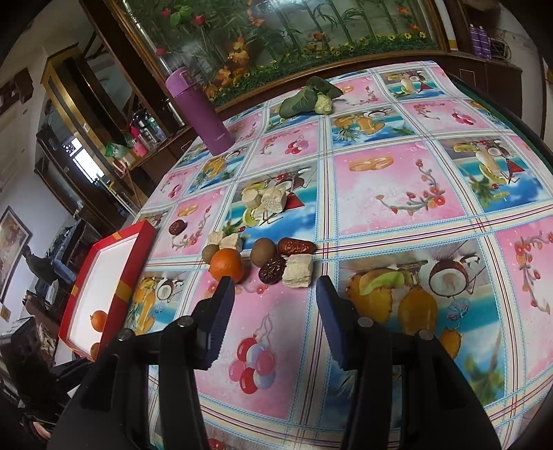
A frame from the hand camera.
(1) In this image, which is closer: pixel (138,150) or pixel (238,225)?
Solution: pixel (238,225)
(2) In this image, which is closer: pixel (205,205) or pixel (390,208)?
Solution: pixel (390,208)
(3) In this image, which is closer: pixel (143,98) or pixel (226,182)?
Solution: pixel (226,182)
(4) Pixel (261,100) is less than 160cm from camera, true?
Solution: yep
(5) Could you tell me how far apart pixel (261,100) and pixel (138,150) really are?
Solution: around 120.5cm
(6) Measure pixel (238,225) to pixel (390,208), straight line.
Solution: around 16.9cm
